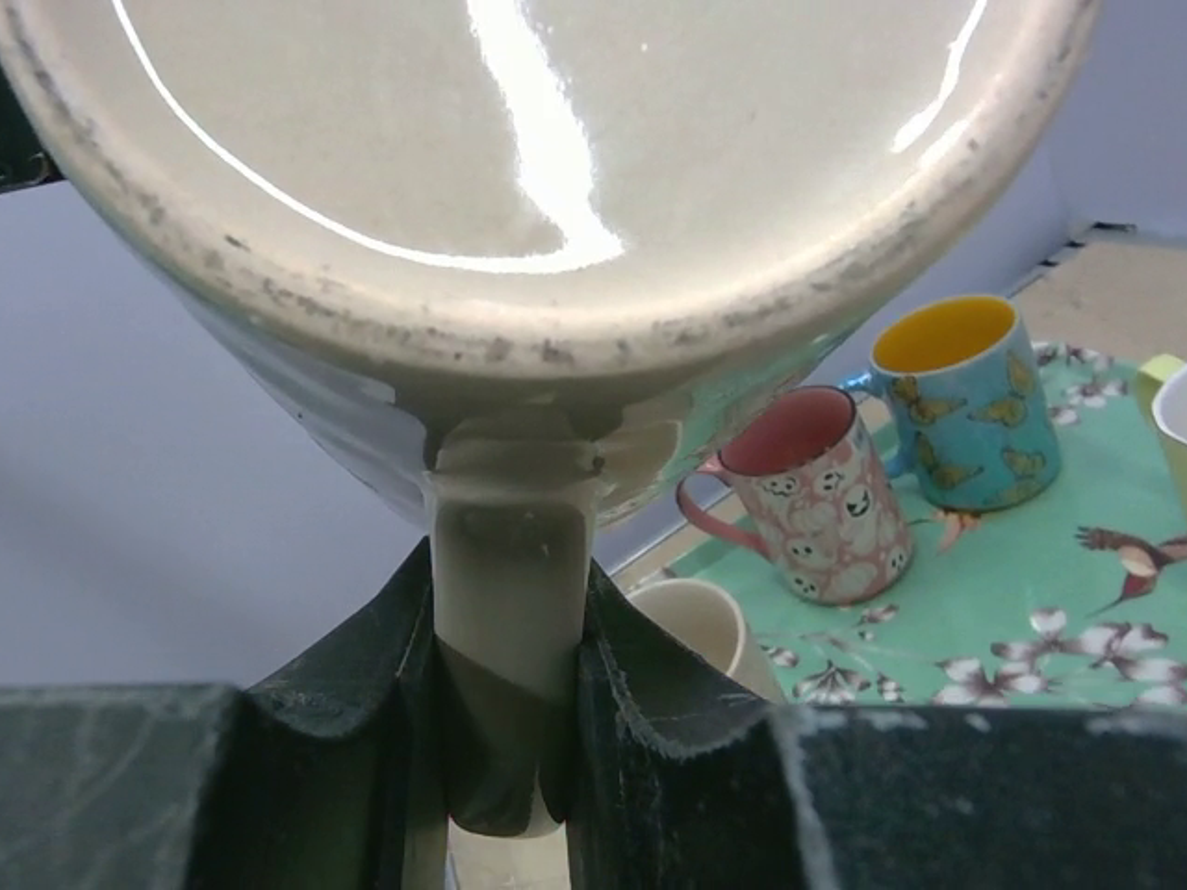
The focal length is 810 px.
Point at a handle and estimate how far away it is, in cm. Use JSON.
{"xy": [1161, 366], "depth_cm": 39.3}
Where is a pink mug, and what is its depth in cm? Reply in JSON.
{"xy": [802, 471], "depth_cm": 45.8}
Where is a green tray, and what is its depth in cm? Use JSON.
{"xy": [1004, 629], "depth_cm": 44.4}
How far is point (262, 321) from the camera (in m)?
0.061
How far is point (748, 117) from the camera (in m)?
0.067
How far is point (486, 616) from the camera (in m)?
0.093
